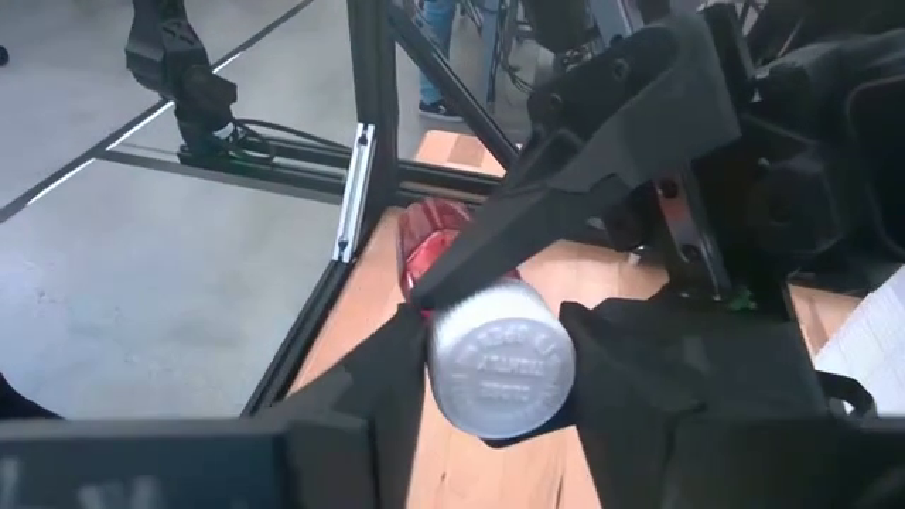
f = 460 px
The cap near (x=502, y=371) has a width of 3 centimeters.
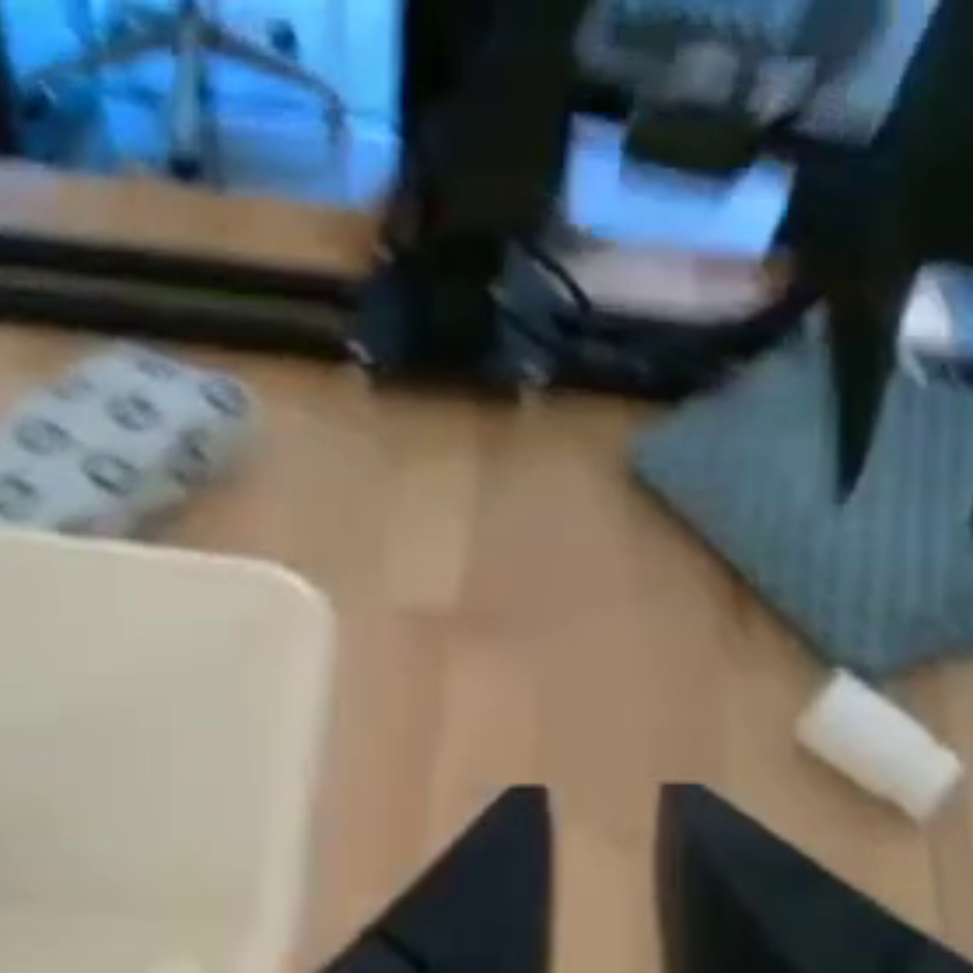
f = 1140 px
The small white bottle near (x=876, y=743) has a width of 4 centimeters.
